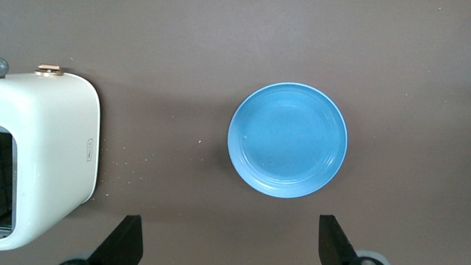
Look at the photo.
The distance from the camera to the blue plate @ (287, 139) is 52.0 centimetres.
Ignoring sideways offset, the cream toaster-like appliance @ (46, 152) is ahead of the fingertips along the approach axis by 21.7 centimetres.
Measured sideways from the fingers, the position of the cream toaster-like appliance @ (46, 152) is 25.2 centimetres to the left.
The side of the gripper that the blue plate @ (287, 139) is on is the right.
